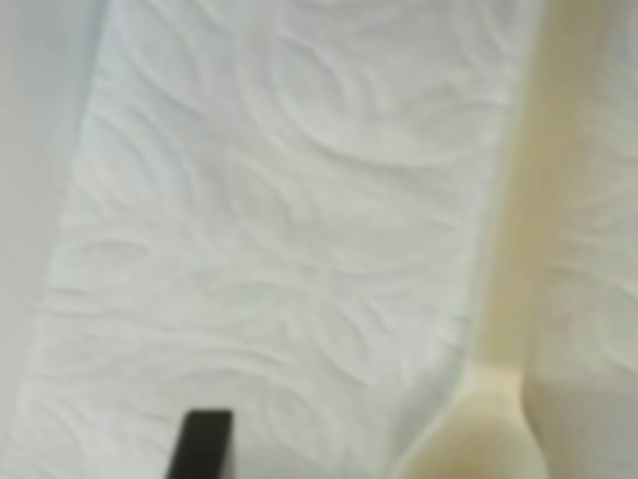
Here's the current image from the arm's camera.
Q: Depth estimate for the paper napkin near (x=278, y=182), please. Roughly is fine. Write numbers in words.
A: Nineteen centimetres
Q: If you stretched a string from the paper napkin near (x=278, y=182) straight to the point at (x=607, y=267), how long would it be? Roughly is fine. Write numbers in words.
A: Six centimetres
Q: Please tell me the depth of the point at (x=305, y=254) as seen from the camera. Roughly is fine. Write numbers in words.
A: Twenty centimetres
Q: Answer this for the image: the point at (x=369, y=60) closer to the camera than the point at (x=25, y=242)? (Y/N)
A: Y
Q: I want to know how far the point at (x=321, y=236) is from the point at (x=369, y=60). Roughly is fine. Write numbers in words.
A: Four centimetres
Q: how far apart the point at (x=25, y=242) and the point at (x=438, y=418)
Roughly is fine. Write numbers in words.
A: Nine centimetres
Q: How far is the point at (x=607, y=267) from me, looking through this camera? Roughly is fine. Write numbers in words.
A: Twenty centimetres
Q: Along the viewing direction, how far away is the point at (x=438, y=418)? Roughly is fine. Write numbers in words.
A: Twenty-two centimetres
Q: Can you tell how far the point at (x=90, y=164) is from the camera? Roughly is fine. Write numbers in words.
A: Nineteen centimetres
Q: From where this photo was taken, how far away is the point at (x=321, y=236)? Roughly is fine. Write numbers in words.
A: Twenty centimetres
